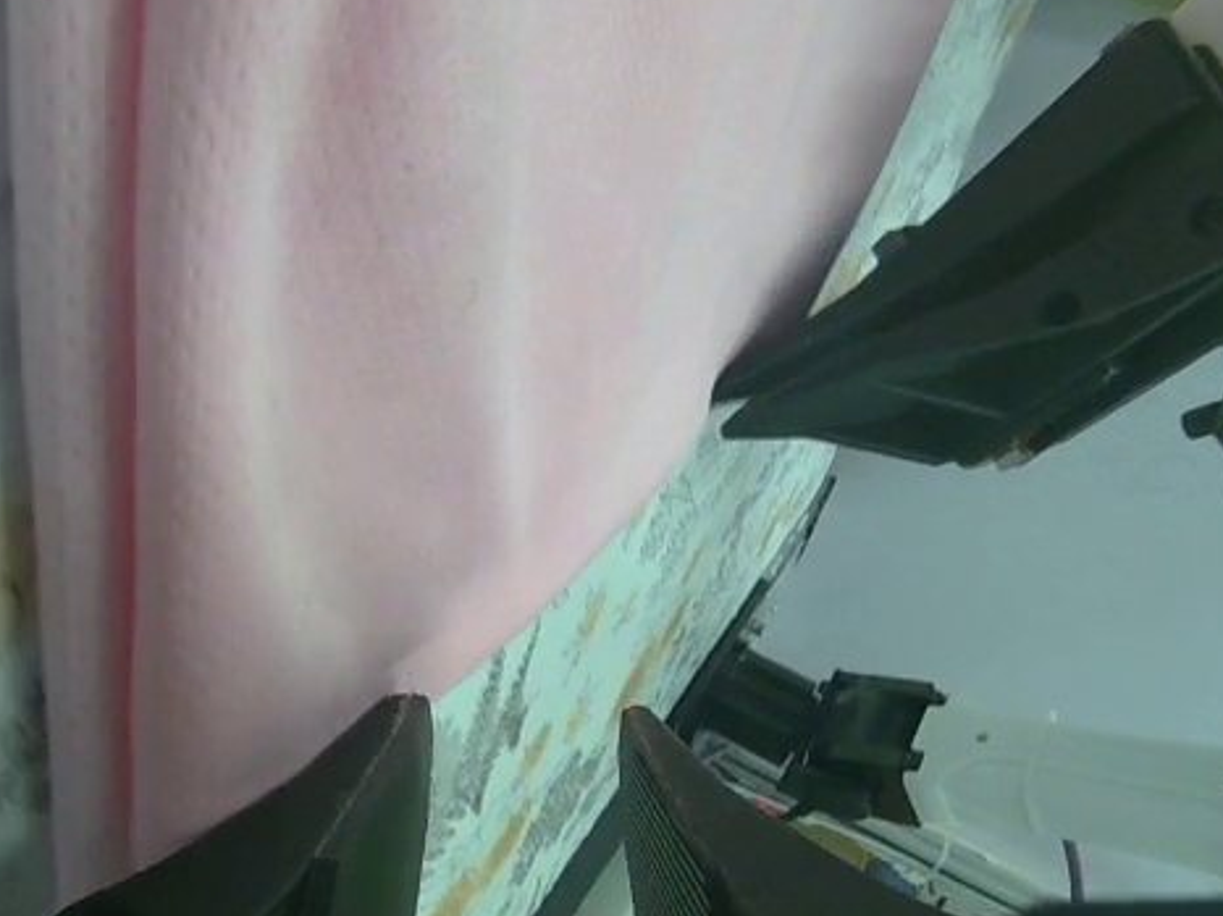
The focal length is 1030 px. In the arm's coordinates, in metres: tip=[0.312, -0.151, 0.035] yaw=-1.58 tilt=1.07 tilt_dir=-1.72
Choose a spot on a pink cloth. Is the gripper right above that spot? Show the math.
Pink cloth: at (402, 245)
Spot straight below the gripper: (403, 665)
Gap right in the picture: about 0.013 m
Gap up in the picture: about 0.067 m
Picture right, in the arm's axes = (cos(yaw), sin(yaw)) = (cos(-1.58), sin(-1.58)) = (-0.009, -1.000)
Picture up, in the arm's axes = (-sin(yaw), cos(yaw)) = (1.000, -0.009)
Move = gap right * picture right + gap up * picture up = 0.013 * (-0.009, -1.000) + 0.067 * (1.000, -0.009) = (0.067, -0.014) m
New position = tip + move = (0.312, -0.151) + (0.067, -0.014) = (0.379, -0.165) m
Length of the move = sqrt(0.067^2 + (-0.014)^2) = 0.068 m
Lined up (within 0.02 m)? 0.068 >= 0.02, so no
